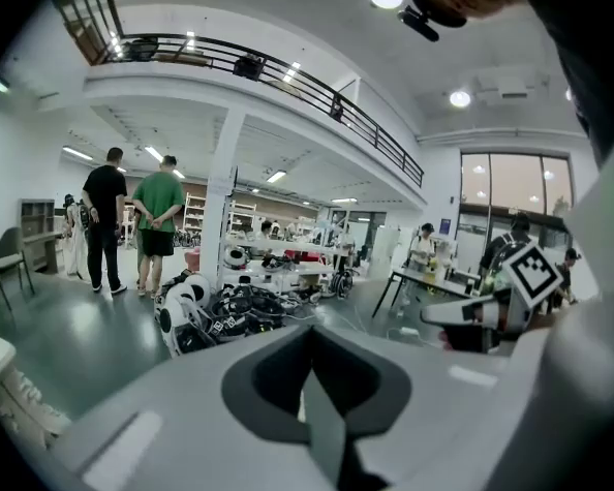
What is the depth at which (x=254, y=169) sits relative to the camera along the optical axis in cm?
348.0

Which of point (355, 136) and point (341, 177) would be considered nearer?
point (355, 136)

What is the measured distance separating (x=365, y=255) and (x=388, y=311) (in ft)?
10.701

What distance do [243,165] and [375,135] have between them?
3.080m

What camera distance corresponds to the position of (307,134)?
1922mm

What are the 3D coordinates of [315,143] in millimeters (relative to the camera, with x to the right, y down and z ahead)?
(132, -1532, 2089)

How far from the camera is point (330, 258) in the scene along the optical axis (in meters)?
3.476

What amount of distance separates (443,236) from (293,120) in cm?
450.6

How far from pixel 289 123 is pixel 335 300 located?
2.659m

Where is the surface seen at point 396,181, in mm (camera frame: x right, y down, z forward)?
(2023, -1460, 3118)

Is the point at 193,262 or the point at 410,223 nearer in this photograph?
the point at 193,262

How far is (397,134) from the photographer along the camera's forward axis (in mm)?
3335

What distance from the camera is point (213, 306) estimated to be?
138.8cm

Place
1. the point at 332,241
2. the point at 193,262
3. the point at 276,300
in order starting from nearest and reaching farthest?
the point at 276,300 < the point at 193,262 < the point at 332,241

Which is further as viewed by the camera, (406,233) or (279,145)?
(406,233)

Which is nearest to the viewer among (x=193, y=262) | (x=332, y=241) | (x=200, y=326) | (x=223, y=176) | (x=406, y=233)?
(x=200, y=326)

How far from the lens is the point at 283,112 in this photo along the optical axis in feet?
5.501

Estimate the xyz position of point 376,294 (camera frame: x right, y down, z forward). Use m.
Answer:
(1.427, 0.992, 2.953)

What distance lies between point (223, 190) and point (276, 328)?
157.4 cm

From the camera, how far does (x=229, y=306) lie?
1.373 meters

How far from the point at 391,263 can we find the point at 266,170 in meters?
4.335

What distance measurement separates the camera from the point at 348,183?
4.127 meters

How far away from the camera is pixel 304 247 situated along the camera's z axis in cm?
245.5
